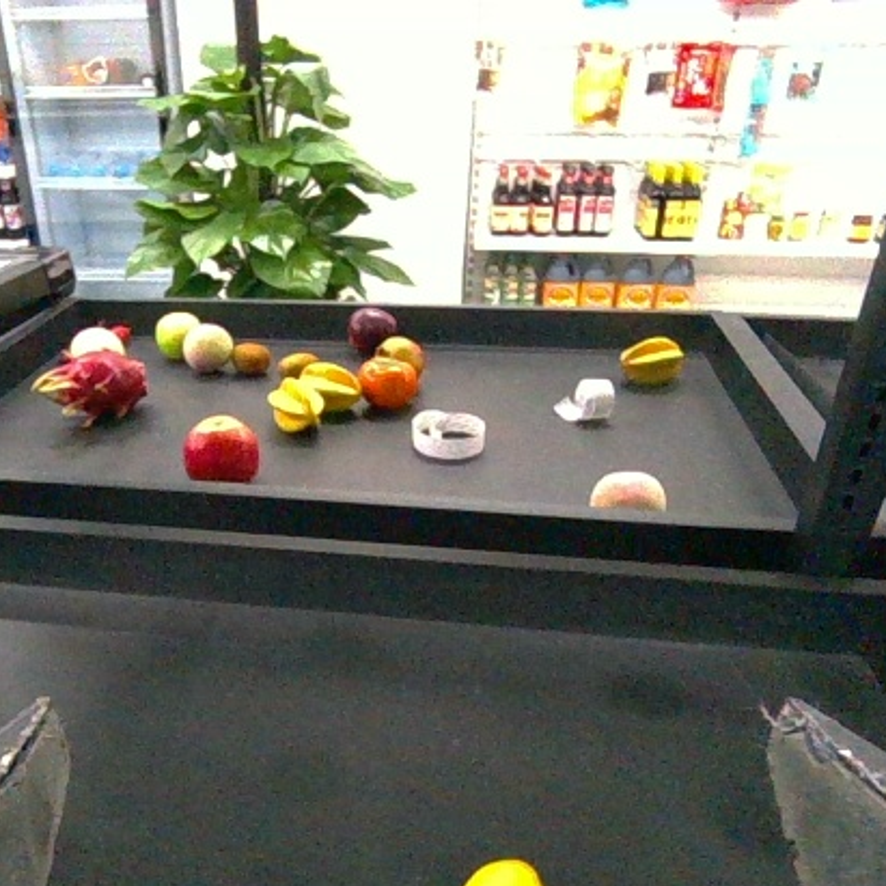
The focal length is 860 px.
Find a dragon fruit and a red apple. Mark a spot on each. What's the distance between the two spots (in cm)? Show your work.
Dragon fruit: pixel (95, 386), depth ≈ 123.8 cm
Red apple: pixel (220, 447), depth ≈ 106.1 cm
Offset in the image plane ≈ 22.8 cm
Depth offset = 123.8 − 106.1 = 17.7 cm
Straight-line distance = √(offset in the image plane² + depth offset²) = √(22.8² + 17.7²) = 28.9 cm
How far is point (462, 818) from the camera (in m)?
0.634
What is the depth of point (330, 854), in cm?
60.9
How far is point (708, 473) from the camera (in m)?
1.118
